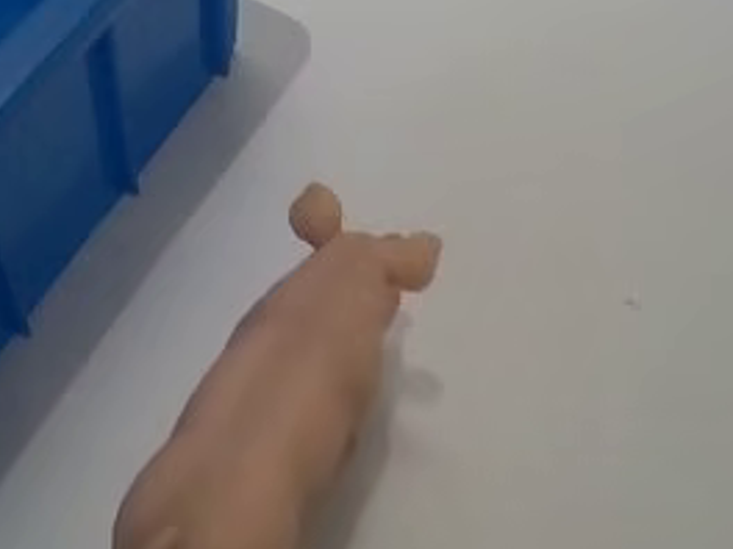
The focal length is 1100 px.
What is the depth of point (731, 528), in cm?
22.6
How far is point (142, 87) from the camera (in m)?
0.25
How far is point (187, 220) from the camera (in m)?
0.27
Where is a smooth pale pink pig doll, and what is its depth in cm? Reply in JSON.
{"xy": [270, 420], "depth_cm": 18.5}
